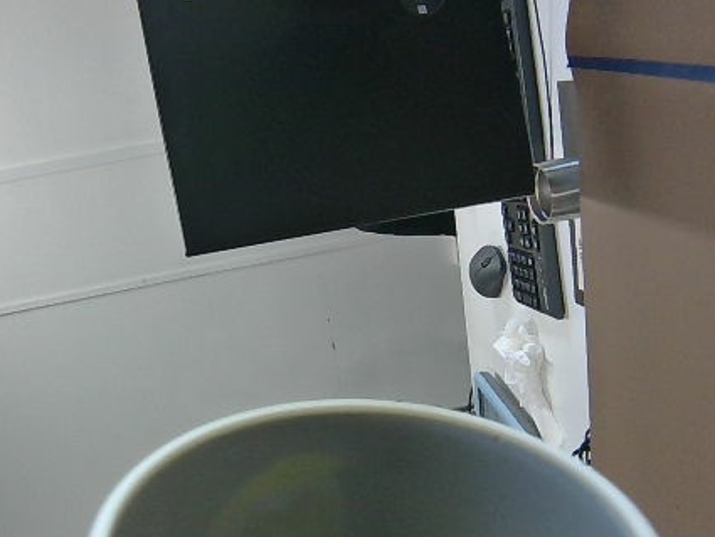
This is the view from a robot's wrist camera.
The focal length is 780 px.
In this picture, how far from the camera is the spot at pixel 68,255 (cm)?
Roughly 253.0 cm from the viewpoint.
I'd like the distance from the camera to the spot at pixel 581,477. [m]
That's 0.129 m.
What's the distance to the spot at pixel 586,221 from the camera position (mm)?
Depth: 701 mm.
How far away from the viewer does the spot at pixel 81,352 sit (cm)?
Its depth is about 260.2 cm.
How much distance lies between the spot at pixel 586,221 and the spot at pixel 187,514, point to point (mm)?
618 mm
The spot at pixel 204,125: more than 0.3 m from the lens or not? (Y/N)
Y
